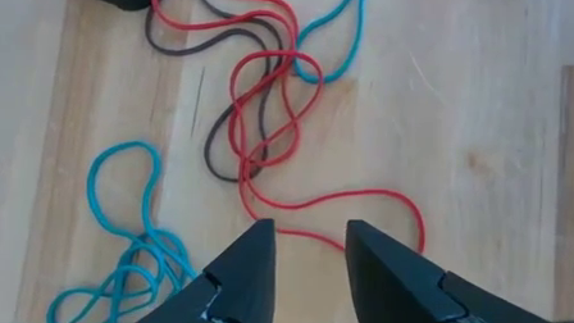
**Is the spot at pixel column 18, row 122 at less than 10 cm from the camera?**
nope

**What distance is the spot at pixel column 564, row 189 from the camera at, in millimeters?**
~176 mm

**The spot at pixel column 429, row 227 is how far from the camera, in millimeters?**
~182 mm

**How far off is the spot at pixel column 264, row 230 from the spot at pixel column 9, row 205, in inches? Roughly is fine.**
~7 in

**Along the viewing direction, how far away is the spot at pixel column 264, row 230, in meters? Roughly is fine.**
~0.10 m

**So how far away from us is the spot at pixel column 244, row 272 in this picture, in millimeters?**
~74 mm

